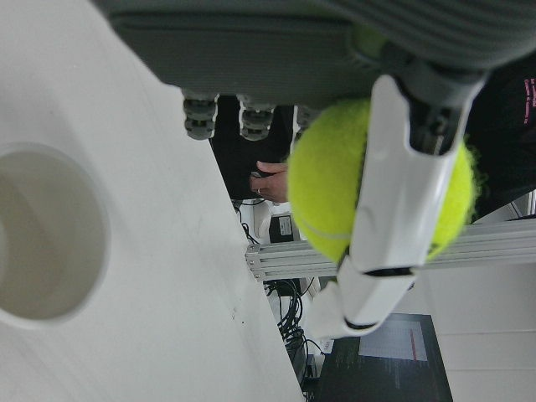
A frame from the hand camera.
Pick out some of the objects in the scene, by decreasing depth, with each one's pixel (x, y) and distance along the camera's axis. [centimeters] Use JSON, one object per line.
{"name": "black computer monitor", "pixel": [401, 361], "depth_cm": 107.3}
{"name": "white cup", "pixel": [54, 225], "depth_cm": 24.7}

